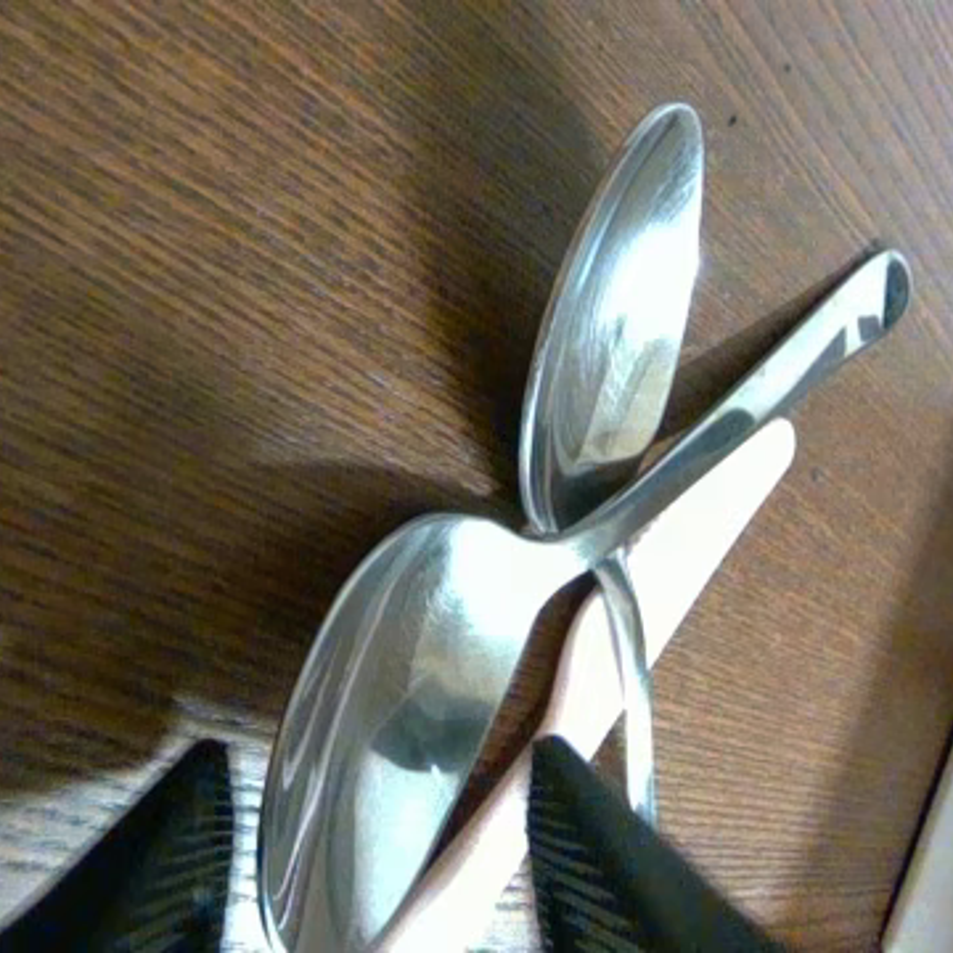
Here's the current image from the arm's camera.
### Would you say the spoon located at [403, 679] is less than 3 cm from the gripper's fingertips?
Yes.

